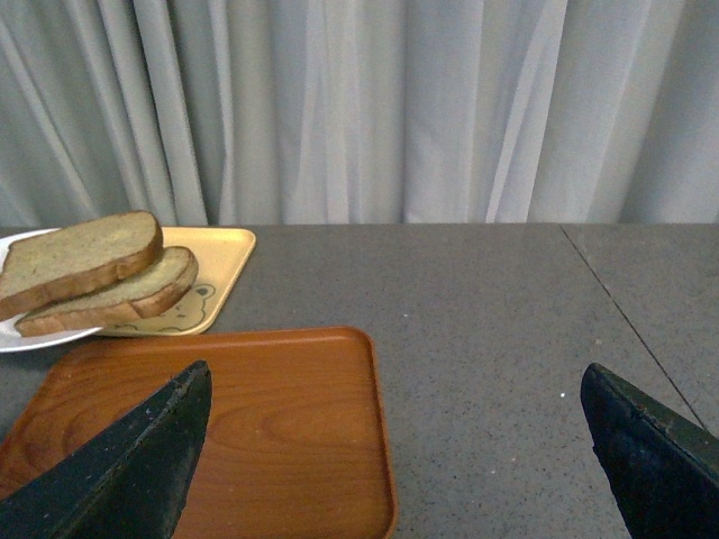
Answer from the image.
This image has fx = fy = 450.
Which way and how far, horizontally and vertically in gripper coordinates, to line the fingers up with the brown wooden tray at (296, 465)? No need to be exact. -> Left by 6 centimetres and down by 23 centimetres.
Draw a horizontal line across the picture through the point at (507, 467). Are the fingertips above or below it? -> Above.
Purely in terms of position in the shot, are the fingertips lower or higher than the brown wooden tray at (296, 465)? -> Higher.
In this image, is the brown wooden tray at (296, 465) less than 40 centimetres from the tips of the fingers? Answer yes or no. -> Yes.
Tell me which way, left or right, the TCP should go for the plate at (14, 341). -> Left.
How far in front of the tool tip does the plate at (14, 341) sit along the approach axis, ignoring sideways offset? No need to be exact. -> 24 centimetres.
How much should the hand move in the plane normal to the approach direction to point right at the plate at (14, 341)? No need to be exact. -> Left by 32 centimetres and down by 18 centimetres.
